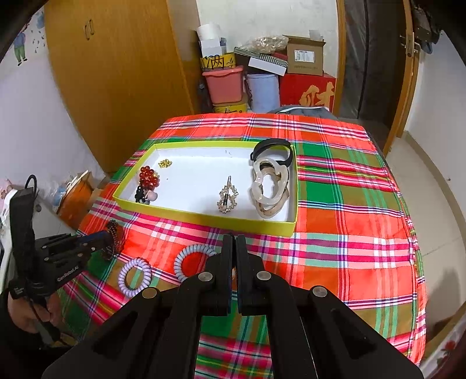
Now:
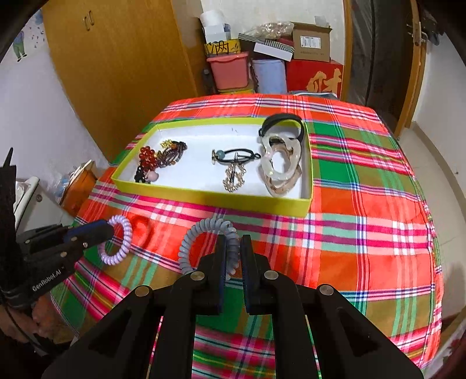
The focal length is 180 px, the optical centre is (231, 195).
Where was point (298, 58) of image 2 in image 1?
[291, 72]
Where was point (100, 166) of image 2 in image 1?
[96, 176]
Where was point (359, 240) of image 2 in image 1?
[340, 256]
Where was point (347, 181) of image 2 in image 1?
[331, 201]
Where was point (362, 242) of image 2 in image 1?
[343, 258]
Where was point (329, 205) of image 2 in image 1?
[313, 225]
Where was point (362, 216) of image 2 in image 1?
[344, 234]
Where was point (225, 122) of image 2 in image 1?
[219, 145]
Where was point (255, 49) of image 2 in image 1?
[249, 64]
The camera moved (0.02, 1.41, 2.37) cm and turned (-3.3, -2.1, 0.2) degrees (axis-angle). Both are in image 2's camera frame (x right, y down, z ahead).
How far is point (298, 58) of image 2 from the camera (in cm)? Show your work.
Match in image 1: (291, 72)
Lens distortion: too large to triangulate
Estimated depth ~ 77.6 cm
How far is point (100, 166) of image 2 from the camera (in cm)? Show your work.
Match in image 1: (96, 176)
Lens distortion: too large to triangulate
Estimated depth ~ 102.4 cm
